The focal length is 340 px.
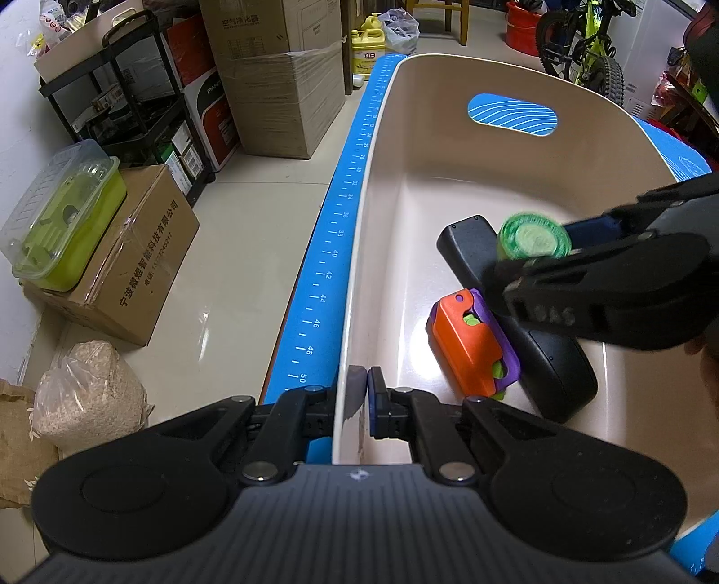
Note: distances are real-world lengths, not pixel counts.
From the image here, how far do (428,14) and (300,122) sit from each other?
73.11 inches

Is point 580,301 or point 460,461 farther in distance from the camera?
point 580,301

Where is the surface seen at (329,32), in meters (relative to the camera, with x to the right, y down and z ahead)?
(-0.094, -0.796, 0.788)

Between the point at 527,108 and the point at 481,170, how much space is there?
0.204 metres

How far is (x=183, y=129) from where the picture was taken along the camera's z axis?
76.8cm

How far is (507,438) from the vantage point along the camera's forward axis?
0.212ft

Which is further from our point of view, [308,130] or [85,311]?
[308,130]

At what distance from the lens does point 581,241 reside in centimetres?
17.2

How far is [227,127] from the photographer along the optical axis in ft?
3.043

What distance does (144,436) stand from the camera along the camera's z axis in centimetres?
6.0

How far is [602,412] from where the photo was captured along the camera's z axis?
0.182 meters

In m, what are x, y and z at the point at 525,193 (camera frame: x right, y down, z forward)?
(0.157, -0.095, 0.280)

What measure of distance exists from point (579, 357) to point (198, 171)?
1042mm

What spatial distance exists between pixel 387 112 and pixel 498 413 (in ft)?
0.541

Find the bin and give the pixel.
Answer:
(382, 148)

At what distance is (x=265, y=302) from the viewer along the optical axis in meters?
0.760

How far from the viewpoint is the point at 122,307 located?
605 mm

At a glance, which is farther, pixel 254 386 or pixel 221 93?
pixel 221 93
